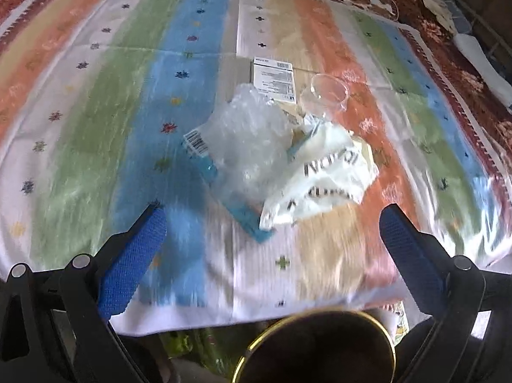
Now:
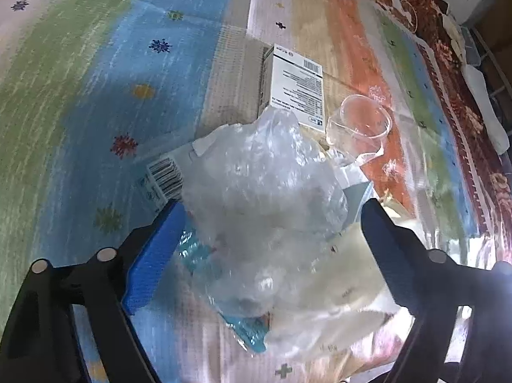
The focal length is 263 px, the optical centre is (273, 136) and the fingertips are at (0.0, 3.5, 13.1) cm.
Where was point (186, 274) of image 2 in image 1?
[208, 188]
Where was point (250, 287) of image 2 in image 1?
[241, 182]
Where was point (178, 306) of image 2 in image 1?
[204, 210]
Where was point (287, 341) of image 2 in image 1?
[280, 232]
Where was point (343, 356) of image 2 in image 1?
[337, 258]
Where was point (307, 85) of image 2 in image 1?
[280, 77]
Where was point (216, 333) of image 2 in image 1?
[230, 227]
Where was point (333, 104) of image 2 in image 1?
[304, 86]
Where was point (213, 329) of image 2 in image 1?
[228, 224]
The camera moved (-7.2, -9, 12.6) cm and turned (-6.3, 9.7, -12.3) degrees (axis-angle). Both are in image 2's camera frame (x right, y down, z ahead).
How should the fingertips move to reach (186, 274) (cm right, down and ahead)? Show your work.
Same point in image 1: (208, 188)
Lens distortion: too large to triangulate
Estimated depth ≈ 16.3 cm
Right of the camera ≈ -6.2 cm
Down from the camera ≈ 10.0 cm
From the fingertips = (right, down, depth) - fingertips = (-6.2, 10.0, 16.3) - (0.0, 3.5, 13.1) = (-6.2, 6.5, 3.2) cm
Would the fingertips close on that exact spot? no
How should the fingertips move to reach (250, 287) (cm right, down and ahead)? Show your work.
Same point in image 1: (241, 182)
Lens distortion: too large to triangulate
Estimated depth ≈ 14.2 cm
Right of the camera ≈ -1.4 cm
Down from the camera ≈ 9.3 cm
From the fingertips = (right, down, depth) - fingertips = (-1.4, 9.3, 14.2) - (0.0, 3.5, 13.1) = (-1.4, 5.8, 1.1) cm
Would the fingertips close on that exact spot? no
